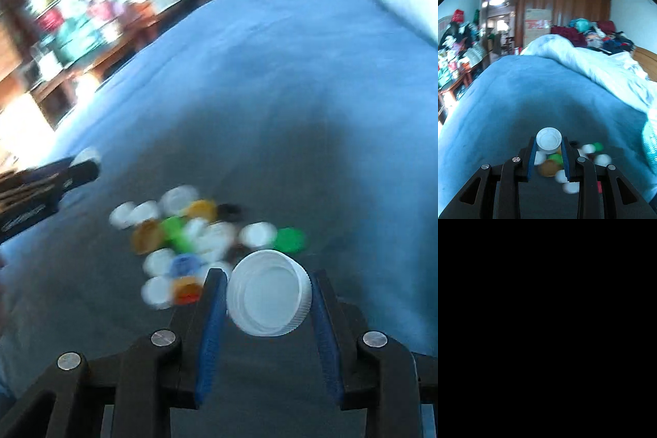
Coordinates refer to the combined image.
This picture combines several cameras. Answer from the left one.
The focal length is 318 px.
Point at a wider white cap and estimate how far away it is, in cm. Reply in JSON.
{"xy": [269, 298], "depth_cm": 11.1}
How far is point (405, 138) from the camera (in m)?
0.40
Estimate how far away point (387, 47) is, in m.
0.58
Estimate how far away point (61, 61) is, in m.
1.09
